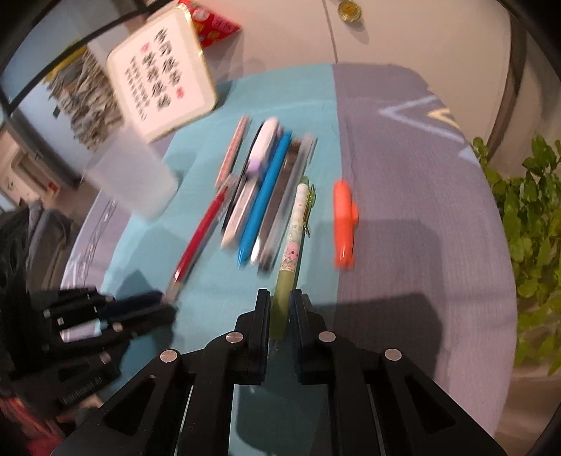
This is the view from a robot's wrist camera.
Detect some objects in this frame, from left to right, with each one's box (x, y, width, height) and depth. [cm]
1. translucent plastic cup: [85, 125, 93, 95], 16.0 cm
2. pink pencil: [215, 115, 34, 74], 20.9 cm
3. blue pen: [238, 132, 53, 135], 15.9 cm
4. orange highlighter: [333, 180, 26, 89], 14.6 cm

